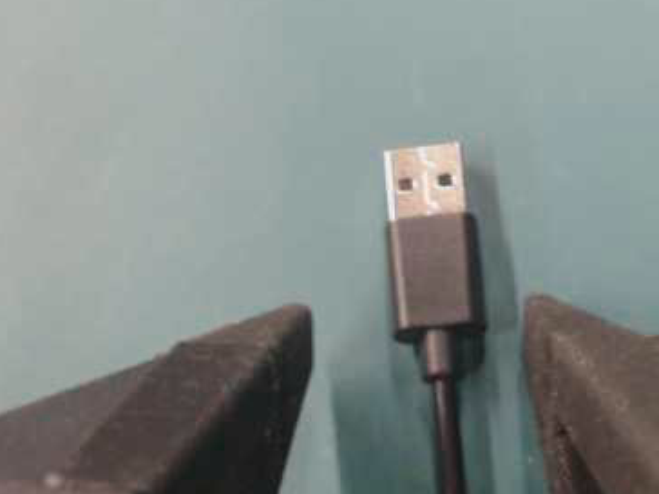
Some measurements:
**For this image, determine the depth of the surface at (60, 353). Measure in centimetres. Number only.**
16.5

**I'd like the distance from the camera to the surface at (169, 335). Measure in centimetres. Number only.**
16.3

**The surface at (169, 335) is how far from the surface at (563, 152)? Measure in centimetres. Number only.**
6.0

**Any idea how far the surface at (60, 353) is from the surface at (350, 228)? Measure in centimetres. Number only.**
4.3

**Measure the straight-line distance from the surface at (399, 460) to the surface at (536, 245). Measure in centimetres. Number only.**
3.5

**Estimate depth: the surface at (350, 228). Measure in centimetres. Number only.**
16.5

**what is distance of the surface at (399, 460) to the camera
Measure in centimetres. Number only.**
15.3

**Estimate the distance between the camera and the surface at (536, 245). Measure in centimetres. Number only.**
15.9

